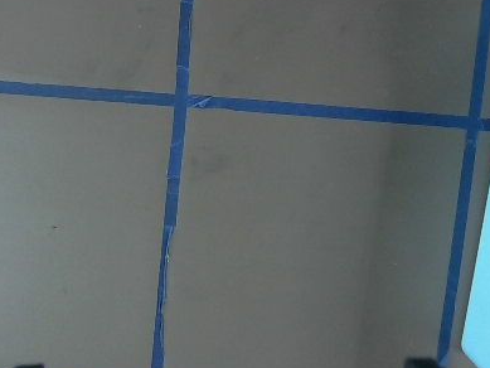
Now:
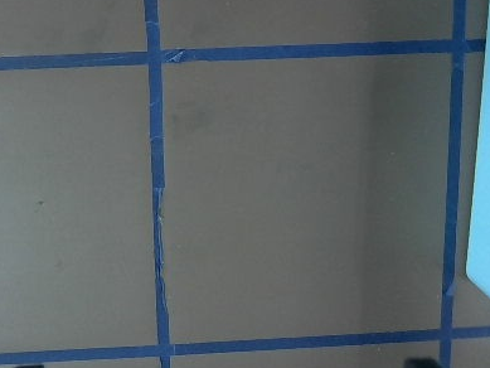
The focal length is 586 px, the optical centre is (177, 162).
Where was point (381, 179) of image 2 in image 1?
[386, 243]
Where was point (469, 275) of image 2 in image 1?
[464, 347]
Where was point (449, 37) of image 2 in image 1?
[465, 114]
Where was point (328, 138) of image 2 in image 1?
[339, 196]
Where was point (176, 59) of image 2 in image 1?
[202, 105]
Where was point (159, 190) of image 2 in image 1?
[170, 229]
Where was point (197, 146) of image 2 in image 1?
[211, 190]
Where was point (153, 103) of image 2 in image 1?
[174, 144]
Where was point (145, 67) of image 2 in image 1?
[171, 109]
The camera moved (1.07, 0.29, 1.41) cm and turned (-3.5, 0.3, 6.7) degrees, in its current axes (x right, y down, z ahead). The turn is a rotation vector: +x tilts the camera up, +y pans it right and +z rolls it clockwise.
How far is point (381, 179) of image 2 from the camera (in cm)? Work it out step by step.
Match in image 1: (386, 243)
Lens distortion: small
With the camera's turn undone = (386, 243) rotated by (3.5, -0.3, -6.7) degrees = (387, 182)
Shift in x = 387 - 381 = 6 px, too small to triangulate
Depth ≈ 47.2 cm
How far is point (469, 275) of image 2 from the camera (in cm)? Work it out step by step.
Match in image 1: (464, 347)
Lens distortion: small
With the camera's turn undone = (464, 347) rotated by (3.5, -0.3, -6.7) degrees = (473, 274)
Shift in x = 473 - 469 = 4 px, too small to triangulate
Depth ≈ 47.6 cm
